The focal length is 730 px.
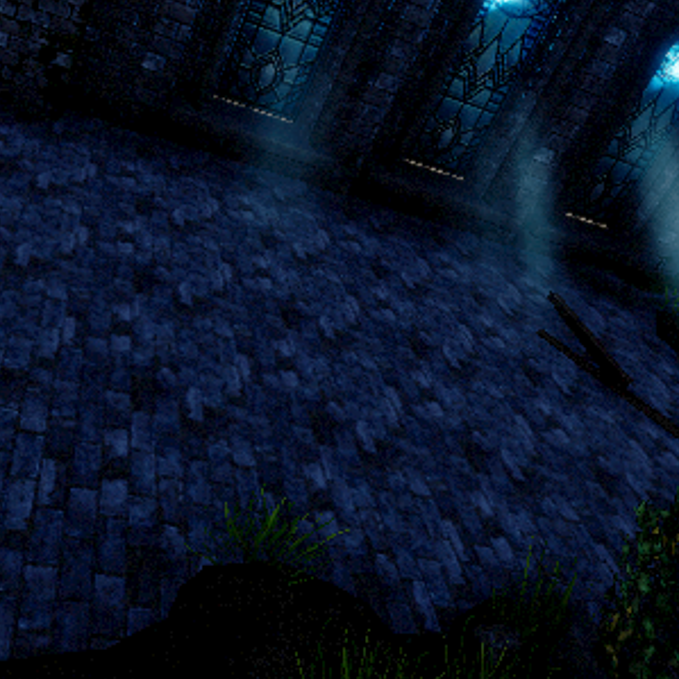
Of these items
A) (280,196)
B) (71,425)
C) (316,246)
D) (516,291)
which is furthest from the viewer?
(516,291)

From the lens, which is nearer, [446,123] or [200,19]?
[200,19]

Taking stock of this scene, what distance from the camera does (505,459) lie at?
6.99 m

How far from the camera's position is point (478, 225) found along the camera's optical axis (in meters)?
11.7

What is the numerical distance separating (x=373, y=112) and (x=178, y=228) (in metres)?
3.73

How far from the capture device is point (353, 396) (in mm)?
6712

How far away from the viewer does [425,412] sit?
7.03m

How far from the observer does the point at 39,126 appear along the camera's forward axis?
826 centimetres

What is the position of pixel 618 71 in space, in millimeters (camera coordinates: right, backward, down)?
(4110, -10536, -3962)

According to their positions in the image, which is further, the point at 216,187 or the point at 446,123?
the point at 446,123

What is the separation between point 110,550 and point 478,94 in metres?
8.66

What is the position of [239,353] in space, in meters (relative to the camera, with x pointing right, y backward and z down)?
(-0.89, -6.46, 0.10)

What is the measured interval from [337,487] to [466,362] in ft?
9.72

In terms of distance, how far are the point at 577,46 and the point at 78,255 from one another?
7431mm

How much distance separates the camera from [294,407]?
20.4 feet

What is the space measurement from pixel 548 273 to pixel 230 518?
8.24 m

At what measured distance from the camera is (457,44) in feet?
30.8

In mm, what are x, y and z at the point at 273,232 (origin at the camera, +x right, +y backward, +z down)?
(-801, -8674, -1306)

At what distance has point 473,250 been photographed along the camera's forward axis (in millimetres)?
11119

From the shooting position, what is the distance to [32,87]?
27.0ft

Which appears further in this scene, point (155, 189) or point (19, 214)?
point (155, 189)

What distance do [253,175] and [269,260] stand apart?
2271mm

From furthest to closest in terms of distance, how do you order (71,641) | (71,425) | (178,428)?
1. (178,428)
2. (71,425)
3. (71,641)
